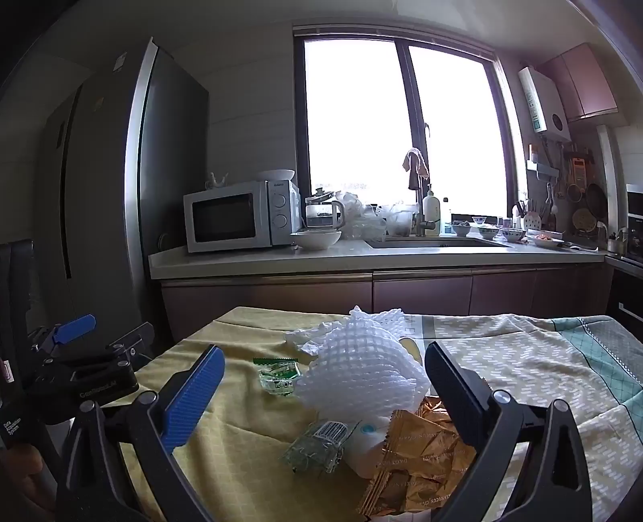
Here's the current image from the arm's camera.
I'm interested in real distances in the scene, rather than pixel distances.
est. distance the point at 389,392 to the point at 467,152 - 1629 mm
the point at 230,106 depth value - 1068 mm
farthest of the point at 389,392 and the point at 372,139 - The point at 372,139
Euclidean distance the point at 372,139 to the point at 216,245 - 1017 mm
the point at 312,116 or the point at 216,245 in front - The point at 216,245
